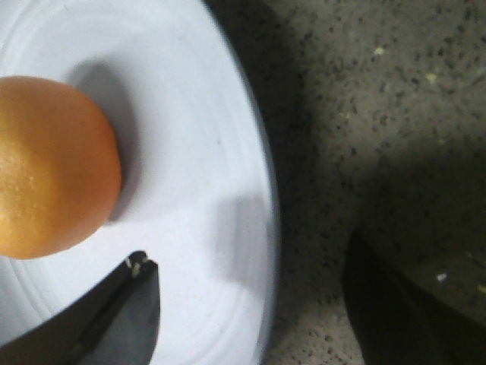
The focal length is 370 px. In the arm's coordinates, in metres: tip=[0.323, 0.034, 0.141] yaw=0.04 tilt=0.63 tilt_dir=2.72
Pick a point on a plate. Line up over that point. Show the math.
Plate: pixel (154, 61)
Spot straight below the gripper: (270, 264)
Gap right in the image ≈ -0.055 m
Gap up in the image ≈ 0.075 m
Image right, in the arm's axes = (cos(yaw), sin(yaw)) = (cos(0.04), sin(0.04)) = (0.999, 0.040)
Image up, in the arm's axes = (-sin(yaw), cos(yaw)) = (-0.040, 0.999)
Move = gap right × image right + gap up × image up = -0.055 × (0.999, 0.040) + 0.075 × (-0.040, 0.999) = (-0.058, 0.073) m
Goal = tip + move = (0.323, 0.034) + (-0.058, 0.073) = (0.265, 0.107) m
Distance to move = √((-0.058)² + 0.073²) = 0.093 m
Lined up before moving (within 0.02 m)? 0.093 ≥ 0.02, so no
